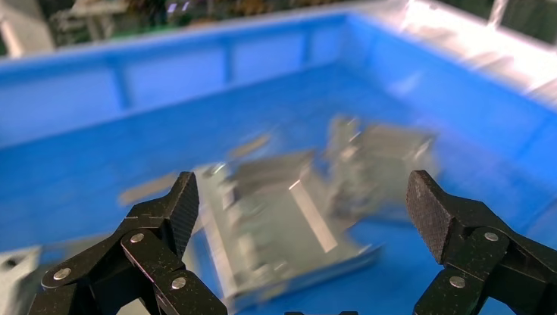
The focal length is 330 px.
> How far away does the spot at pixel x=39, y=234 sit from the point where this was shot? (in cm)
The camera sees the spot at pixel x=39, y=234 at a depth of 23.5 cm.
> How far away does the spot at pixel x=49, y=199 sit from the point where this was shot? (in cm)
The camera sees the spot at pixel x=49, y=199 at a depth of 25.8 cm.
> How far away does the spot at pixel x=10, y=220 sit from the point where this was shot? (in cm)
The camera sees the spot at pixel x=10, y=220 at a depth of 24.2 cm.
